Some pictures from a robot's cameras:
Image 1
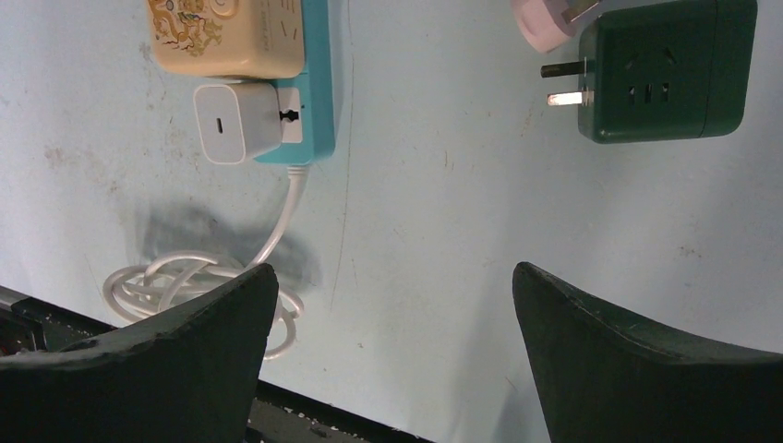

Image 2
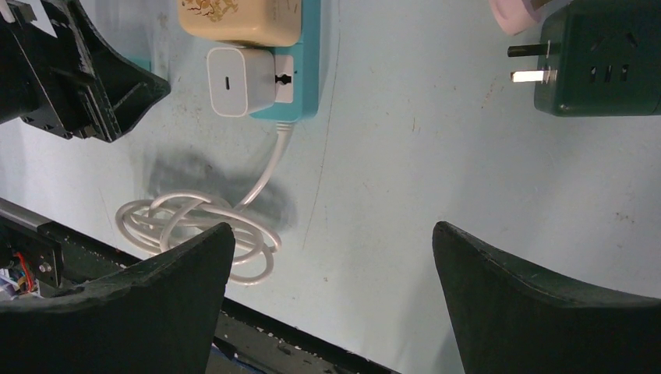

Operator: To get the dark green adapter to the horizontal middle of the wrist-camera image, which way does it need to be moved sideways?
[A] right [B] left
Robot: [B] left
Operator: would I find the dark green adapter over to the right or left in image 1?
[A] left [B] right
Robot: [B] right
